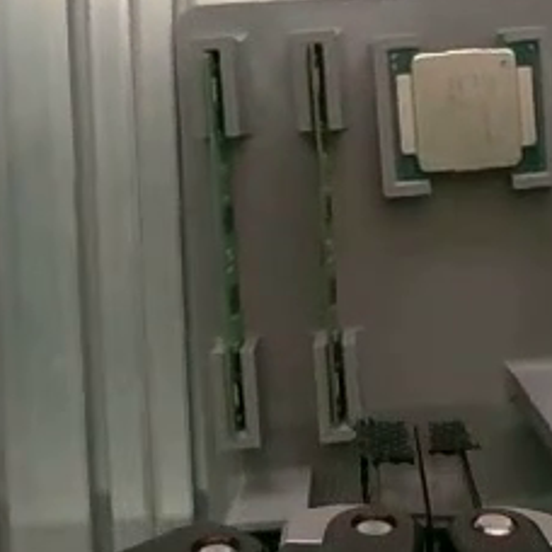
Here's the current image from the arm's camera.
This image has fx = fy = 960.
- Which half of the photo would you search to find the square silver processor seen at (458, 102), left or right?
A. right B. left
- A. right
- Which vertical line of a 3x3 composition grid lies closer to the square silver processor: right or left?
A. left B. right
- B. right
